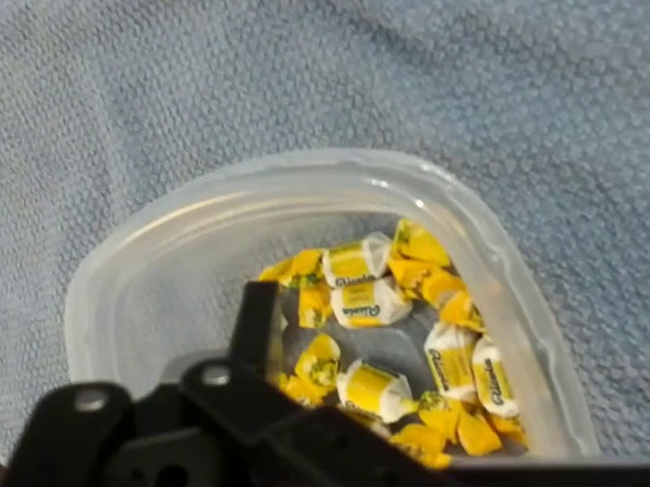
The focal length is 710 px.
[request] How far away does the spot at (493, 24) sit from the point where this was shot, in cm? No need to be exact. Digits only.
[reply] 21
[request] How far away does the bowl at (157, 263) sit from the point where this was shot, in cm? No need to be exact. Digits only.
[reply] 26
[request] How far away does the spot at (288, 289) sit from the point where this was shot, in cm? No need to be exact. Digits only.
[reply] 26
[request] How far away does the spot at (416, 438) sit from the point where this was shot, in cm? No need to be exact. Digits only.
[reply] 24
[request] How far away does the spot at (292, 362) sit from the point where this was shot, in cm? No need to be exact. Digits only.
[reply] 27
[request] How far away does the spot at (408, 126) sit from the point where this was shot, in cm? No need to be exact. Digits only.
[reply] 22
